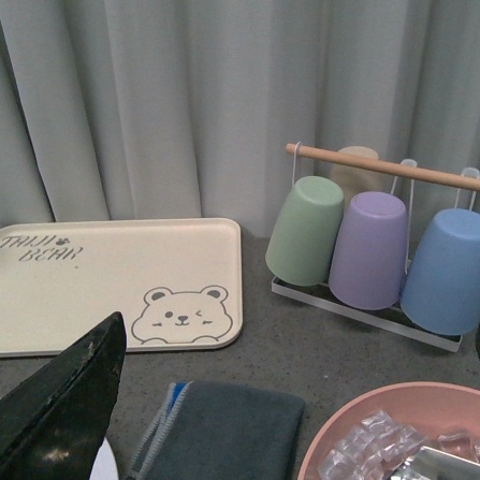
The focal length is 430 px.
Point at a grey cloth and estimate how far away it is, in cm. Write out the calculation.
Pixel: (219, 432)
Opposite edges: (145, 430), (297, 430)
Size in the image = 297 - 145 = 152 px
True size ≈ 13.4 cm
Depth = focal length × true size / size in the image = 430 × 13.4 / 152 = 37.9 cm
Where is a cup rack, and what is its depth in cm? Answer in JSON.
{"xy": [377, 164], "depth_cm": 47.6}
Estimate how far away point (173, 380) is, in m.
0.432
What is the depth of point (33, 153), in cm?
61.2
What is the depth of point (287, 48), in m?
0.528
